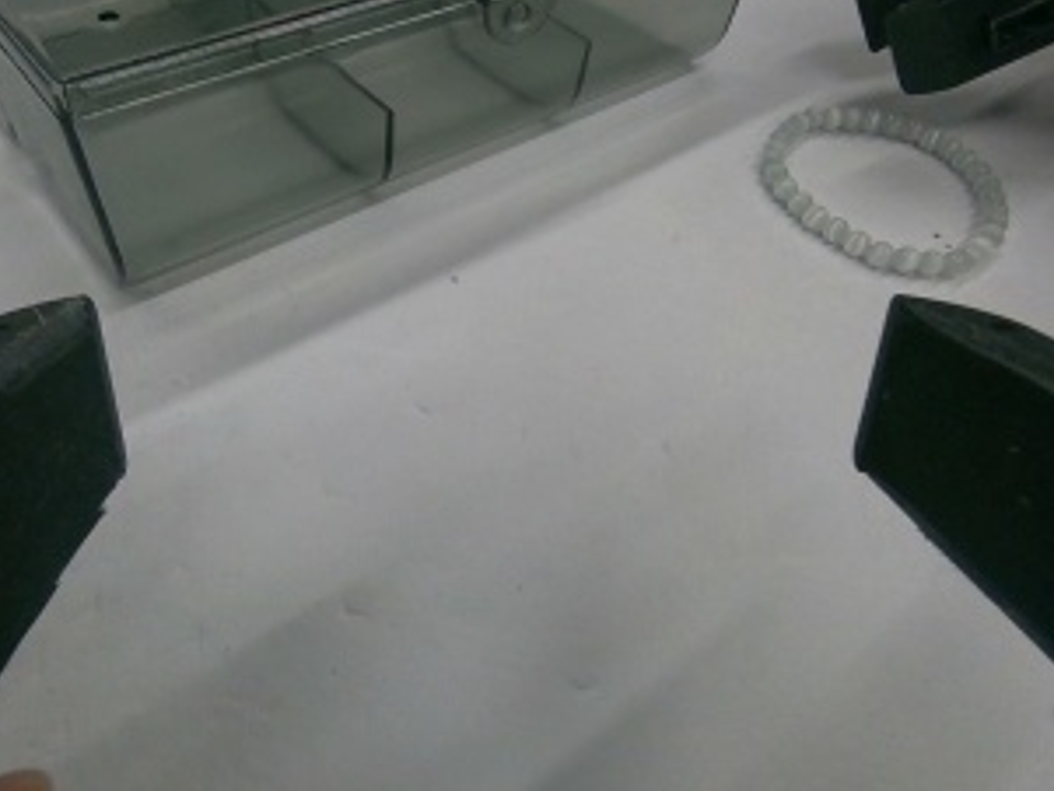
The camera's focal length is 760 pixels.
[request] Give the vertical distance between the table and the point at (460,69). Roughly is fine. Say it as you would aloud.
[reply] three centimetres
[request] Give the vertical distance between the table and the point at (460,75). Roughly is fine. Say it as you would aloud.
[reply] three centimetres
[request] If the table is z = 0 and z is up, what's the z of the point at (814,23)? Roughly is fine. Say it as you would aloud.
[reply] zero centimetres
